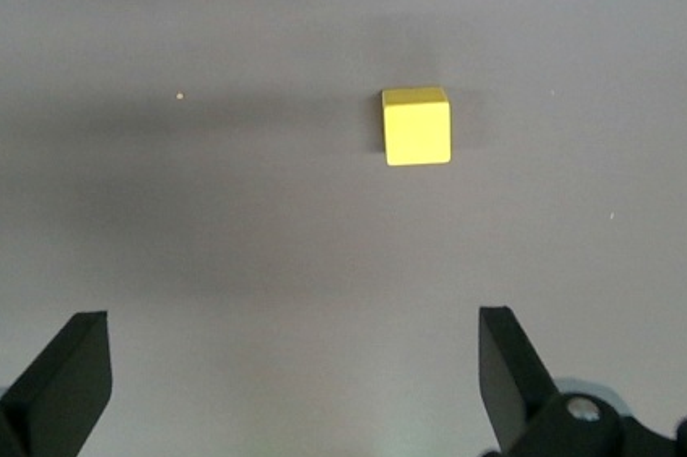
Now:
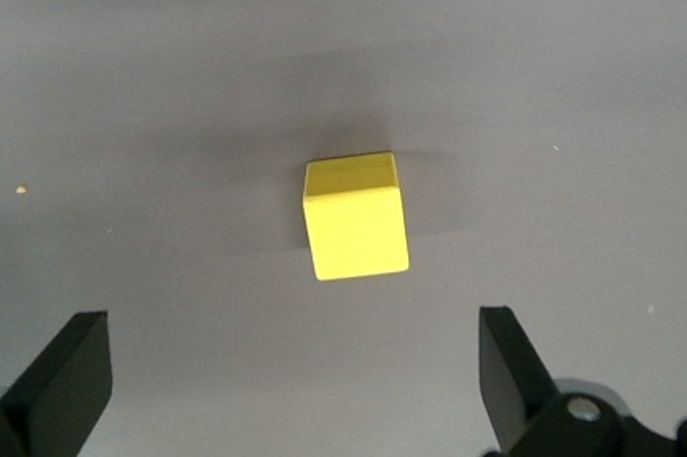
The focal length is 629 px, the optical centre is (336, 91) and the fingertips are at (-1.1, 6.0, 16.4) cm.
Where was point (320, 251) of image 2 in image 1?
[391, 144]
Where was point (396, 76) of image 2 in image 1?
[447, 34]
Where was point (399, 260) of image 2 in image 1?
[445, 153]
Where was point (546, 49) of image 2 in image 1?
[553, 24]
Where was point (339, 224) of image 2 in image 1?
[405, 124]
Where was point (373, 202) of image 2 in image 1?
[430, 110]
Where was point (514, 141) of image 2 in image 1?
[526, 85]
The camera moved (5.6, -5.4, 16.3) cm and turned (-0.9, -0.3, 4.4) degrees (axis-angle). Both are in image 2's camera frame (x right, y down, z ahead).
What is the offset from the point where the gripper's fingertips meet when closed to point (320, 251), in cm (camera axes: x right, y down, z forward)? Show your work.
In image 1: (391, 144)
Lens distortion: small
Corrected for the turn = (391, 144) rotated by (0.9, 0.3, -4.4) degrees = (398, 130)
Parallax in y = 130 − 251 = -121 px
Pixels from centre = 130 − 91 = 39 px
Depth = (focal length × move down − pixels from centre × move ahead) ÷ parallax = (629 × (-5.4) − 39 × 16.3) ÷ (-121) = (-3396.6 − 635.7) ÷ (-121) = -4032.3 ÷ (-121) = 33.3 cm
Right of the camera = (x − centre x) × depth ÷ focal length = (320 − 336) × 33.3 ÷ 629 = -0.8 cm
Down from the camera = (y − centre y) × depth ÷ focal length = (251 − 91) × 33.3 ÷ 629 = 8.5 cm
Offset = (right, down, depth) − fingertips = (-0.8, 8.5, 33.3) − (-1.1, 6.0, 16.4) = (0.3, 2.5, 16.9) cm
Between the fingers? no
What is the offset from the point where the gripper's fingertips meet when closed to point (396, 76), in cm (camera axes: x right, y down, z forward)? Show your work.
In image 1: (447, 34)
Lens distortion: small
Corrected for the turn = (447, 34) rotated by (0.9, 0.3, -4.4) degrees = (445, 15)
Parallax in y = 15 − 76 = -61 px
Pixels from centre = 15 − 91 = -76 px
Depth = (focal length × move down − pixels from centre × move ahead) ÷ parallax = (629 × (-5.4) − (-76) × 16.3) ÷ (-61) = (-3396.6 − (-1238.8)) ÷ (-61) = -2157.8 ÷ (-61) = 35.4 cm
Right of the camera = (x − centre x) × depth ÷ focal length = (396 − 336) × 35.4 ÷ 629 = 3.4 cm
Down from the camera = (y − centre y) × depth ÷ focal length = (76 − 91) × 35.4 ÷ 629 = -0.8 cm
Offset = (right, down, depth) − fingertips = (3.4, -0.8, 35.4) − (-1.1, 6.0, 16.4) = (4.5, -6.8, 19.0) cm
Between the fingers? no
